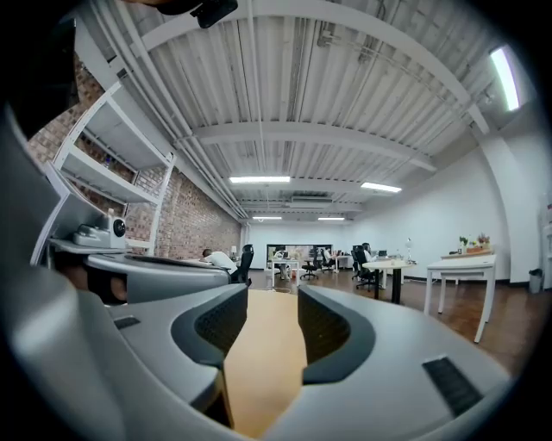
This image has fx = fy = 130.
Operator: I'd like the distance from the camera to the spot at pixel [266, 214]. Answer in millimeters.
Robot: Around 4707 millimeters.
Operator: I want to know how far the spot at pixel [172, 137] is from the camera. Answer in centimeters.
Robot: Roughly 150 centimeters from the viewpoint.
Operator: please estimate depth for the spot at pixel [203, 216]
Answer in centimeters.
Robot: That's 282 centimeters.
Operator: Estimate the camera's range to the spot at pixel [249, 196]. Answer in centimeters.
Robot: I'd estimate 437 centimeters.
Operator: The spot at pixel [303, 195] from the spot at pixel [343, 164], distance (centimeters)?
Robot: approx 175 centimeters
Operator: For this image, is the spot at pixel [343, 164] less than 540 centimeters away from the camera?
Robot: yes
